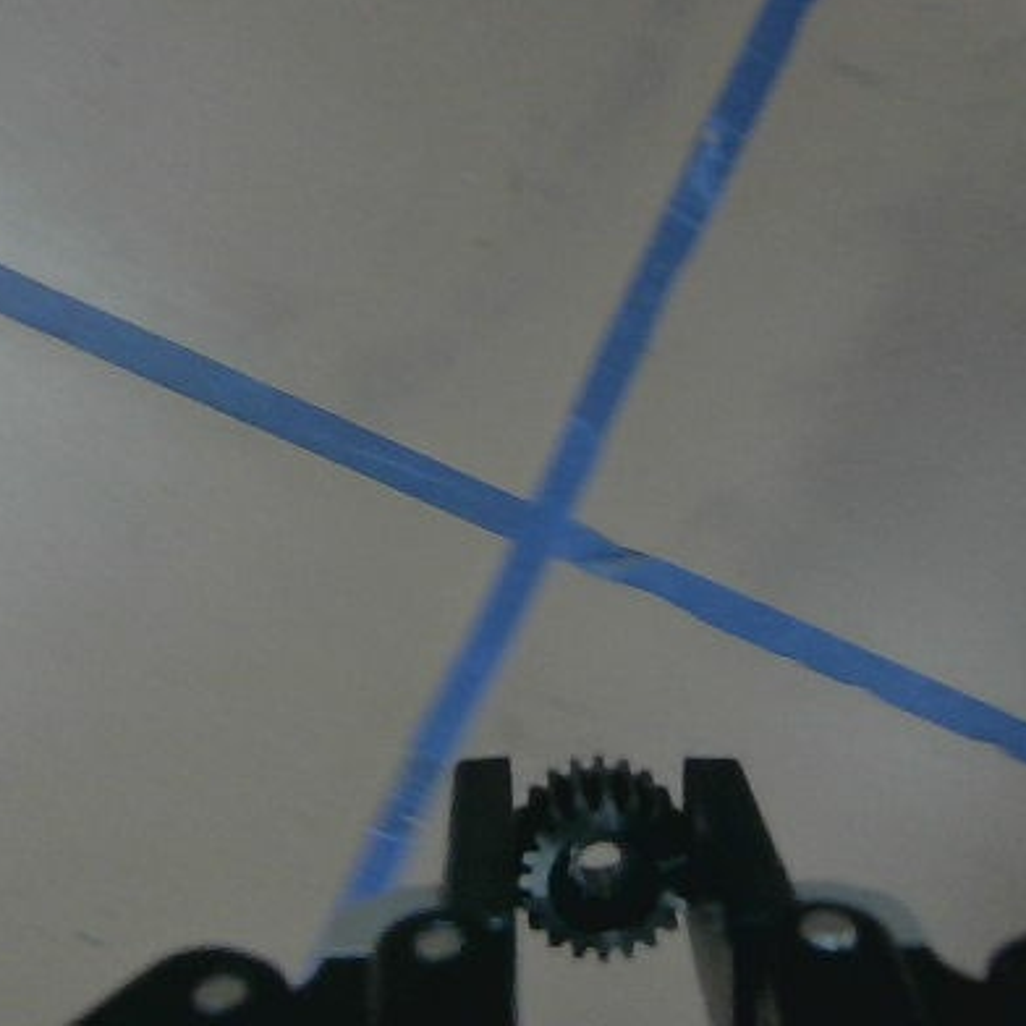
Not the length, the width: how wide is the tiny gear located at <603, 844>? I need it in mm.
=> roughly 18 mm
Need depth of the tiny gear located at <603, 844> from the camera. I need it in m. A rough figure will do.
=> roughly 0.14 m
